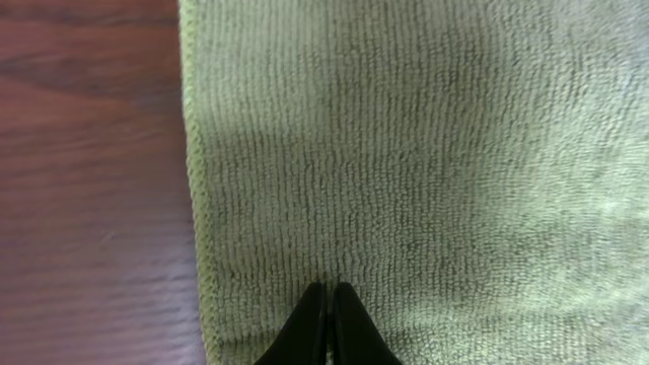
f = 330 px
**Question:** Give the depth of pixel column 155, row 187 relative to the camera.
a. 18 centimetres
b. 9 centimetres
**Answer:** b

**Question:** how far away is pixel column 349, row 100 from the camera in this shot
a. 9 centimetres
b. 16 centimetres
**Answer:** a

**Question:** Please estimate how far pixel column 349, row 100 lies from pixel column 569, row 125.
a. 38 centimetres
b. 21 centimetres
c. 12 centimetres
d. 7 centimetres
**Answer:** d

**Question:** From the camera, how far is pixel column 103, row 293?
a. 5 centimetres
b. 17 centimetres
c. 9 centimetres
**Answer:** c

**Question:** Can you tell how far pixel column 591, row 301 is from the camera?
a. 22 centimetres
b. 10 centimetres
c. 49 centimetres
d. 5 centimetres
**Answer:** b

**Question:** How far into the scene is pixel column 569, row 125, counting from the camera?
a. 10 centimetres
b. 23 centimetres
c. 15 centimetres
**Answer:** a

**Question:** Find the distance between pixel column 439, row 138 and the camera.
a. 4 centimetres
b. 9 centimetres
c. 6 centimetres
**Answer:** b

